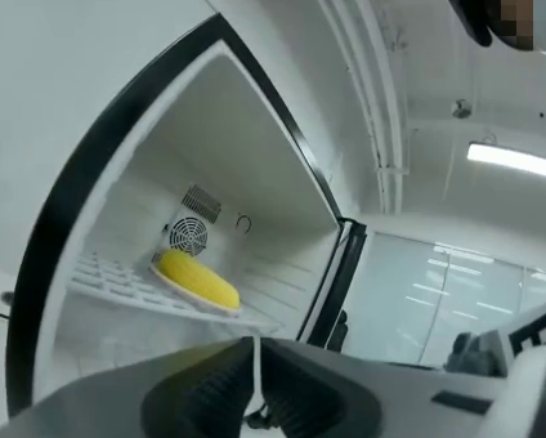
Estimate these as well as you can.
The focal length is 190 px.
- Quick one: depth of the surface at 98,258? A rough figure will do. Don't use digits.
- two hundred twenty millimetres
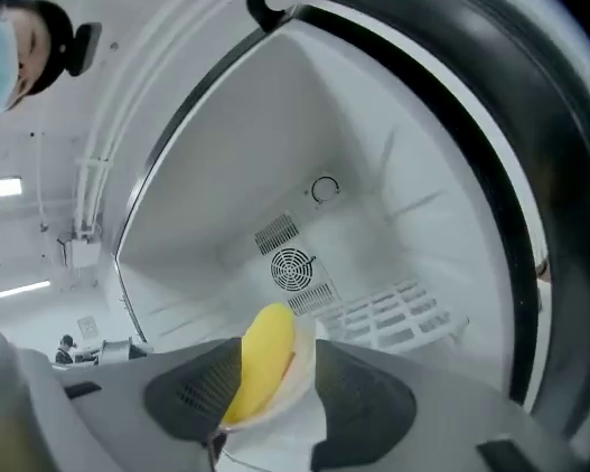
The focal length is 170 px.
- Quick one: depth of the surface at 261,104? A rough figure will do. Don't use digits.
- one hundred thirty-one millimetres
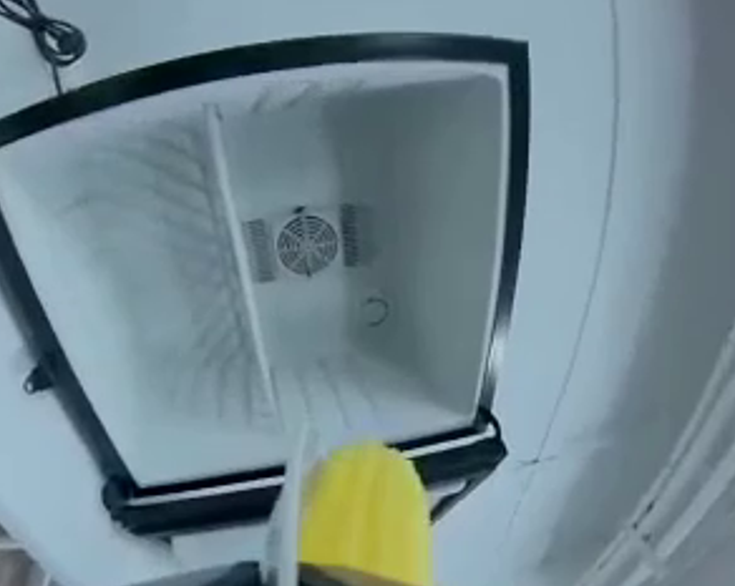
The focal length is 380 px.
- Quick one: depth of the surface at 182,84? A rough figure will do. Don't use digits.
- two hundred thirty-nine millimetres
